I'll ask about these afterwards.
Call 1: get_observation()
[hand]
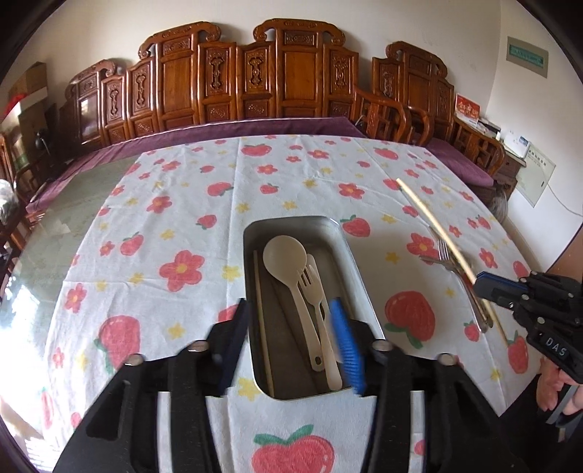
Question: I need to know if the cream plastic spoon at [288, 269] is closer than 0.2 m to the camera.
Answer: no

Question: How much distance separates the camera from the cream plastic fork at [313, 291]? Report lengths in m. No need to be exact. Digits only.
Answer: 0.27

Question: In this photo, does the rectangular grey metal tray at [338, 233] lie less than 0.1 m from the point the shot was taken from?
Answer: no

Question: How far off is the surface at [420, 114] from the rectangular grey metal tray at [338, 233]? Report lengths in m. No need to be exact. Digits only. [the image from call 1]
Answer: 0.86

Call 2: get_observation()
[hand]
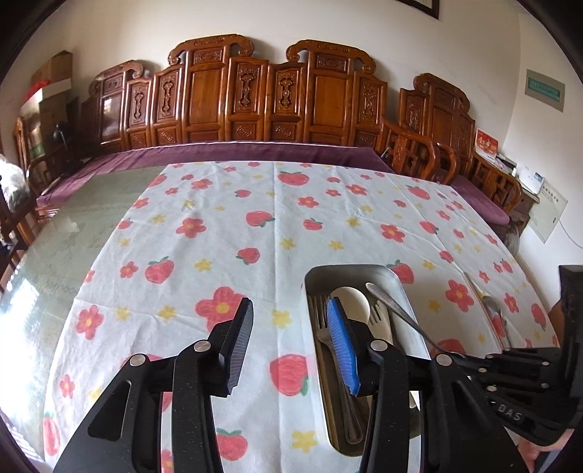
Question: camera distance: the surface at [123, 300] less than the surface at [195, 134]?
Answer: yes

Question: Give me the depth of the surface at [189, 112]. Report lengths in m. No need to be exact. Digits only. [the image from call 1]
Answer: 1.02

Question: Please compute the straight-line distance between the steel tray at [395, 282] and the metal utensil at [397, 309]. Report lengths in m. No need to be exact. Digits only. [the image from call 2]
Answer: 0.04

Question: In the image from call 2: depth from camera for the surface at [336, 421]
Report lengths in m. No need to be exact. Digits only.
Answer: 0.17

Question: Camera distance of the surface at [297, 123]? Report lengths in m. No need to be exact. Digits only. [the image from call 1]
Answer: 1.03

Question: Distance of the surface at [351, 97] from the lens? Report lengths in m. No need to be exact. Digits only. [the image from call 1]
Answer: 1.08

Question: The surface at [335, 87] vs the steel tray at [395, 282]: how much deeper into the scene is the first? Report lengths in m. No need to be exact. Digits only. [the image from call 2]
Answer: 0.75

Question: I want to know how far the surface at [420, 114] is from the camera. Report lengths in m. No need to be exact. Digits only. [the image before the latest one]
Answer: 0.72

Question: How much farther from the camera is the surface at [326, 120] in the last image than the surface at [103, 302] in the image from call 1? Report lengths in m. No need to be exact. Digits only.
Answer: 0.87

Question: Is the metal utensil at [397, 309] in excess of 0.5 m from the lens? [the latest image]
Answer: no

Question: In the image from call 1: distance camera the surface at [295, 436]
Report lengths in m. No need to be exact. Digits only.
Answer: 0.16

